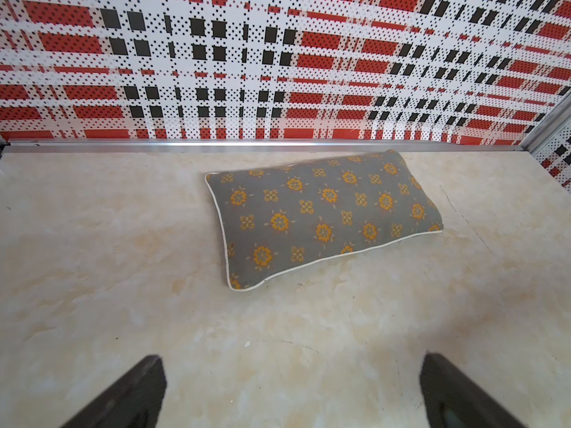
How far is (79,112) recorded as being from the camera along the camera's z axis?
1.460 feet

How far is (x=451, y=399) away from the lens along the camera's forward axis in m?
0.08

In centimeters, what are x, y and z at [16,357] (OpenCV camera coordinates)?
(-26.9, 13.5, 27.4)

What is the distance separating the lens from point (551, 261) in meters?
0.49

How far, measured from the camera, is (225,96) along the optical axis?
1.607 feet

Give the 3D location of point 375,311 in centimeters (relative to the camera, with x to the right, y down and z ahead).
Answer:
(12.5, 12.6, 36.9)

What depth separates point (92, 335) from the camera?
0.974 ft

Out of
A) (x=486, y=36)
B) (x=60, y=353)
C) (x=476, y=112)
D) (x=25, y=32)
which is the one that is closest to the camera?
(x=60, y=353)

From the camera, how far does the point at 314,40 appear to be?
1.469ft

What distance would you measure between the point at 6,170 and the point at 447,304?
0.66 metres

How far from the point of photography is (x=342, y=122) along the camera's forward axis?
600 millimetres

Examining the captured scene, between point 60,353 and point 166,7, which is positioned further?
point 166,7

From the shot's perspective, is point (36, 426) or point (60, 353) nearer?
point (36, 426)

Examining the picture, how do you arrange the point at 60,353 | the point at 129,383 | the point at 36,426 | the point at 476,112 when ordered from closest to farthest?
the point at 129,383
the point at 36,426
the point at 60,353
the point at 476,112

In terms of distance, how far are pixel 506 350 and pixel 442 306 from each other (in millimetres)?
95

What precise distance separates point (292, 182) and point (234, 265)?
0.456ft

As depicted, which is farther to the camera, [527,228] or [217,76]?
[527,228]

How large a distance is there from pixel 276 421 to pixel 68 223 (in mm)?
347

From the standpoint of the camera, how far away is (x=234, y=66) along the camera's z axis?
451 mm

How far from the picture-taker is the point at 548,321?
0.41 m

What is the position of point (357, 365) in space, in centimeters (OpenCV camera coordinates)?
(8.8, 17.3, 32.5)

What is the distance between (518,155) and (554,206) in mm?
160

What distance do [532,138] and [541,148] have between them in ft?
0.13
